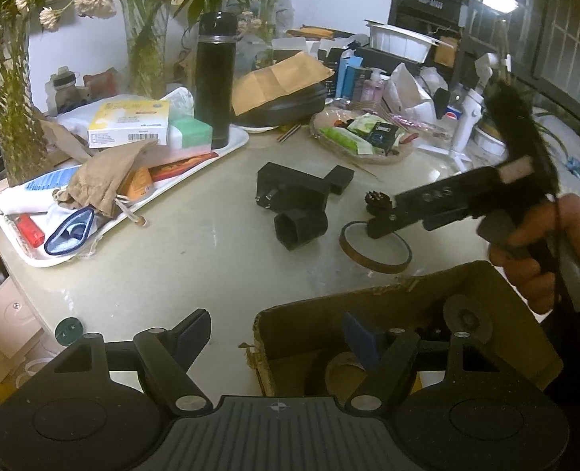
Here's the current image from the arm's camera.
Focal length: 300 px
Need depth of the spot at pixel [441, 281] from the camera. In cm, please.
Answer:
Its depth is about 23.4 cm.
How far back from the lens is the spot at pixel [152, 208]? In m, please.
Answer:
Somewhere near 0.355 m.
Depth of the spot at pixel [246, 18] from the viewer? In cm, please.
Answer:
That's 44.7 cm.
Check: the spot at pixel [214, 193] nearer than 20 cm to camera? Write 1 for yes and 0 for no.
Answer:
0
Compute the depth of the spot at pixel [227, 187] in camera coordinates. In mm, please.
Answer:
413 mm, roughly.
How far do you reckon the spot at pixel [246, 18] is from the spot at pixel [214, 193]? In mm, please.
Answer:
roughly 359 mm
